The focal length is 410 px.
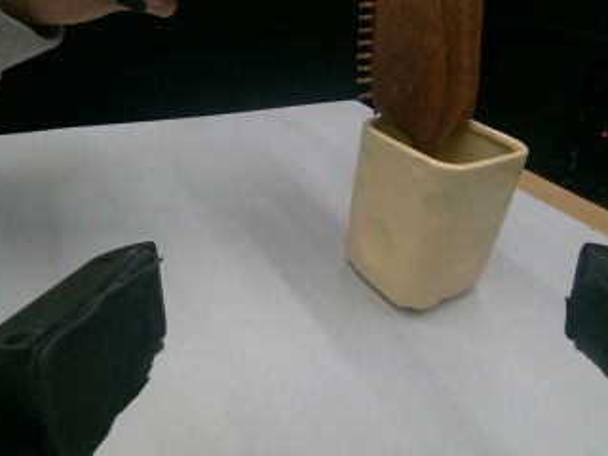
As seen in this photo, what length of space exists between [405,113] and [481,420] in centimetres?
17.5

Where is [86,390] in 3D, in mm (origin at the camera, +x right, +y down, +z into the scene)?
(-33, 25, 65)

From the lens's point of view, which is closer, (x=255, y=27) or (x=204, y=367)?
(x=204, y=367)

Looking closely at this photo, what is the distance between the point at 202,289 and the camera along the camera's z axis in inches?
11.00

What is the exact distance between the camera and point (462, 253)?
0.809 feet

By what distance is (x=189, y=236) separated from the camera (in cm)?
32.8

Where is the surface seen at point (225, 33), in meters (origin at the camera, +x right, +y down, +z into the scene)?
(-0.124, -0.309, 0.661)

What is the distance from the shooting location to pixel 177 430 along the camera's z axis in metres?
0.198

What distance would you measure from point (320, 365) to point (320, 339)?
2.0cm

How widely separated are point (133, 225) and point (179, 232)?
0.038 metres

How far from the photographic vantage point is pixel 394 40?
0.230m

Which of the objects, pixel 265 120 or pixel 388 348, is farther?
pixel 265 120

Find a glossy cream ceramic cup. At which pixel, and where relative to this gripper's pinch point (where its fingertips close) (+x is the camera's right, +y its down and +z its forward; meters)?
[436, 223], offset (0.058, -0.011, 0.113)

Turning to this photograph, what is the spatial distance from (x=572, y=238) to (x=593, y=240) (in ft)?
0.068

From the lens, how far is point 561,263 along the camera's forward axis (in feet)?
1.067

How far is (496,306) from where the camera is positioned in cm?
27.9

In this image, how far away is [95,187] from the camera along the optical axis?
0.379 m

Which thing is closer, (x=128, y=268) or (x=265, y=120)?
(x=128, y=268)
